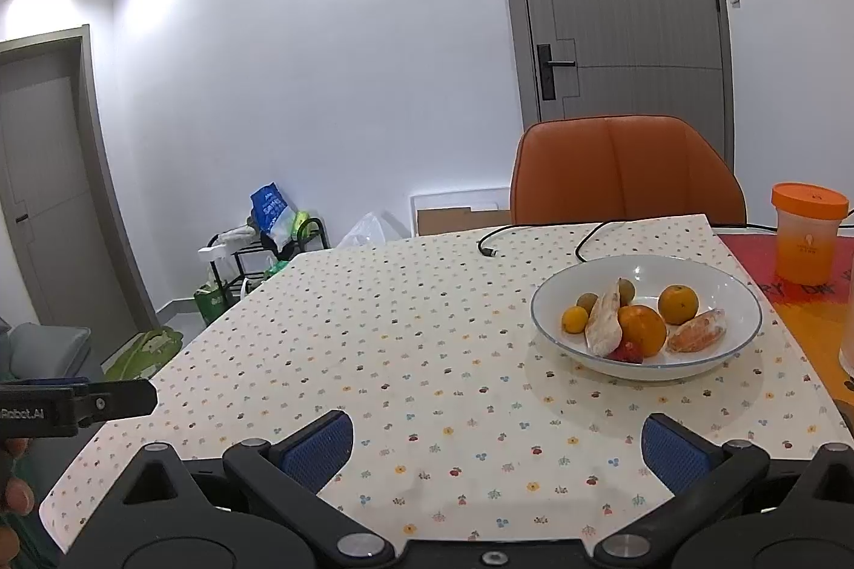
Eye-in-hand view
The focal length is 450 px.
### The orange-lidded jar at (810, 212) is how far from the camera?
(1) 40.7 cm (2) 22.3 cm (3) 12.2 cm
1

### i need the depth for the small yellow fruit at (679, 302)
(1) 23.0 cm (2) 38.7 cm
2

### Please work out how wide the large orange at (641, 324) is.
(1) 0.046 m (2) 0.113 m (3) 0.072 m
1

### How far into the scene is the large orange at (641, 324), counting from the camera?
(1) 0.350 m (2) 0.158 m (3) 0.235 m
1

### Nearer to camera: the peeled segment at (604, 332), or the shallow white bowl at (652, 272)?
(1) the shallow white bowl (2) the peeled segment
2

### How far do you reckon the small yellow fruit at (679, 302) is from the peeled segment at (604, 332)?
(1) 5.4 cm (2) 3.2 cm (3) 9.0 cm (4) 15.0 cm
3

